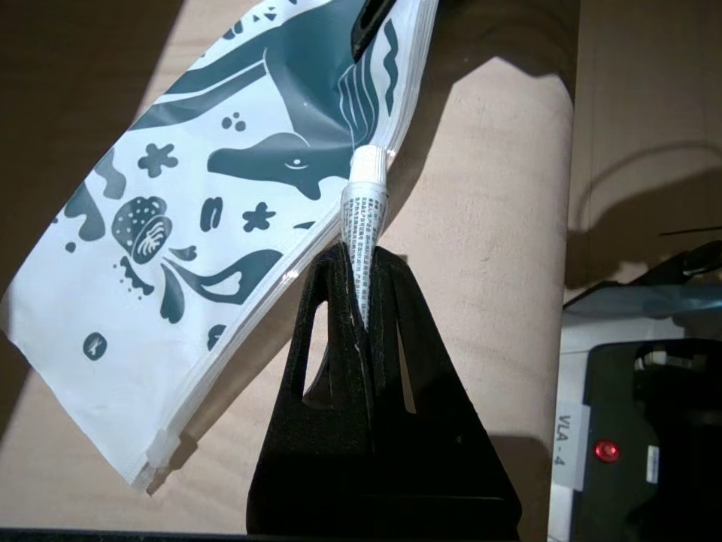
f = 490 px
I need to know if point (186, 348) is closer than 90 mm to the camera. no
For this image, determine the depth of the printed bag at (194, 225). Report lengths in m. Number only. 0.182
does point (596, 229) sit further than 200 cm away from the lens no
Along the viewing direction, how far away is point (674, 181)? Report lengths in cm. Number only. 96.2
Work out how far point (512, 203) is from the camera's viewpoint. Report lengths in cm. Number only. 20.6
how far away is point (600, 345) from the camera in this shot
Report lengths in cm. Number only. 67.2
